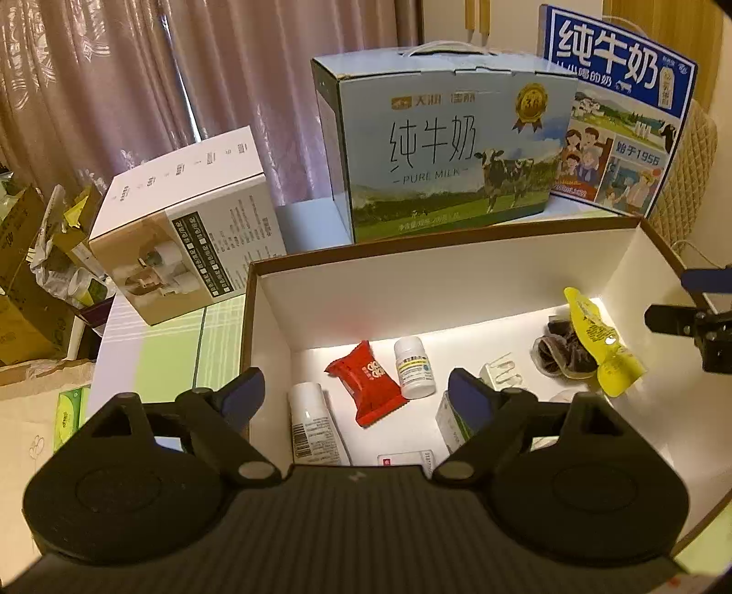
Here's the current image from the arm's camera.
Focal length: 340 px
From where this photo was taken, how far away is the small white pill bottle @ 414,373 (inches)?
Estimated at 10 in.

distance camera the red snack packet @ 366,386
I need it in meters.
It's roughly 0.27 m from the lens.

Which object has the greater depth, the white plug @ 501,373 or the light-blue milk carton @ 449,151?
The light-blue milk carton, I'd say.

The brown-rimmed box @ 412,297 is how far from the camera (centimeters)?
Approximately 27 cm.

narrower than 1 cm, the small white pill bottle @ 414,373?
no

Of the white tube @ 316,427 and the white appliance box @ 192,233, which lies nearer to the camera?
Should be the white tube.

